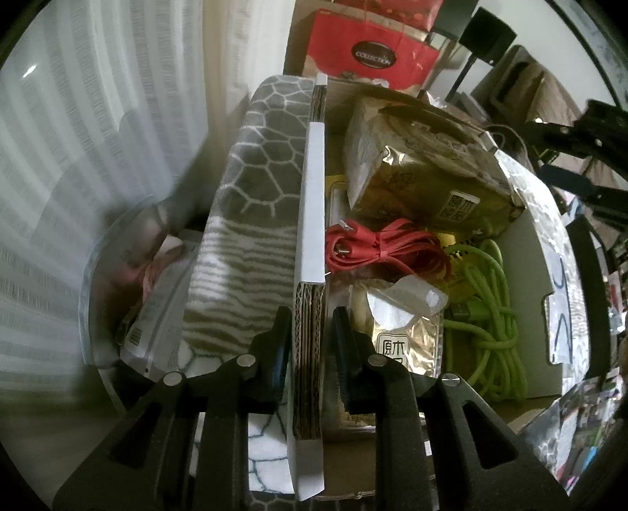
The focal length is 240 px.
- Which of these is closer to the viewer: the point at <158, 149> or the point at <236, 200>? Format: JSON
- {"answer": "point at <236, 200>"}
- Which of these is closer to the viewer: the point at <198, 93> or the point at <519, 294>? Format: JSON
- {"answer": "point at <519, 294>"}
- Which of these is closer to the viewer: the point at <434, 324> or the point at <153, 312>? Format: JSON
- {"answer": "point at <434, 324>"}
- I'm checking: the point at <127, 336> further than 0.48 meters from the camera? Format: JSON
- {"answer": false}
